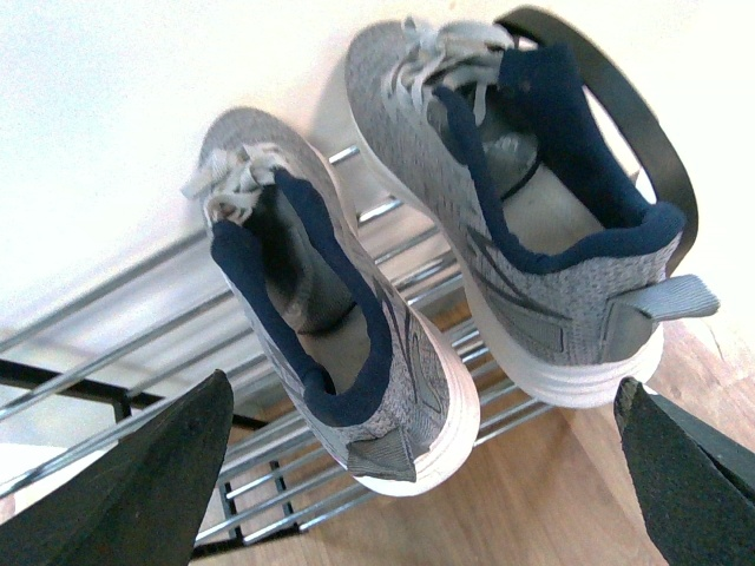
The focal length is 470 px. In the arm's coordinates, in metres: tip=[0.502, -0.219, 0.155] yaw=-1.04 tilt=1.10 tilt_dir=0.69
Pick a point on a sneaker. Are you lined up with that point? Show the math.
Sneaker: pixel (381, 388)
Spot straight below the gripper: (509, 547)
Offset right in the image ≈ -0.021 m
Offset up in the image ≈ 0.019 m
Image right, in the arm's axes = (cos(yaw), sin(yaw)) = (cos(-1.04), sin(-1.04)) = (0.506, -0.862)
Image up, in the arm's axes = (-sin(yaw), cos(yaw)) = (0.862, 0.506)
Move = offset right × image right + offset up × image up = -0.021 × (0.506, -0.862) + 0.019 × (0.862, 0.506) = (0.006, 0.028) m
Target = tip + move = (0.502, -0.219) + (0.006, 0.028) = (0.508, -0.191) m
Distance to move = √(0.006² + 0.028²) = 0.029 m
Lined up (within 0.02 m)? 0.029 ≥ 0.02, so no
